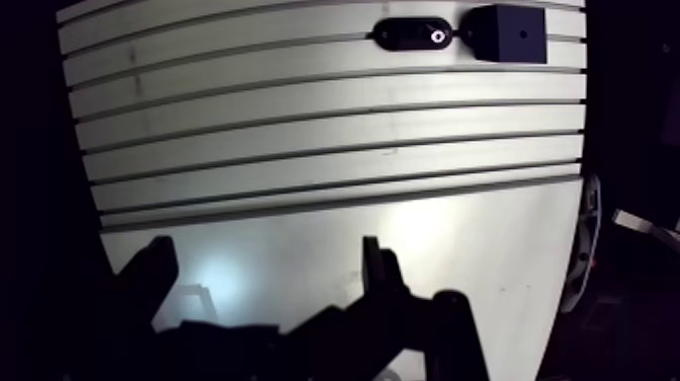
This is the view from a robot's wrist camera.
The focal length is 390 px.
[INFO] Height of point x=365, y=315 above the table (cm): 42
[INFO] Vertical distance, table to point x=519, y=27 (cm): 7
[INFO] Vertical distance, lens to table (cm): 51
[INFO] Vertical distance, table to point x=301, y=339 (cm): 44
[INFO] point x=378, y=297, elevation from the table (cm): 41
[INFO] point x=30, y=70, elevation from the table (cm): 2
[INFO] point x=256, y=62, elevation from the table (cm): 0
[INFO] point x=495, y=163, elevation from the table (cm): 0
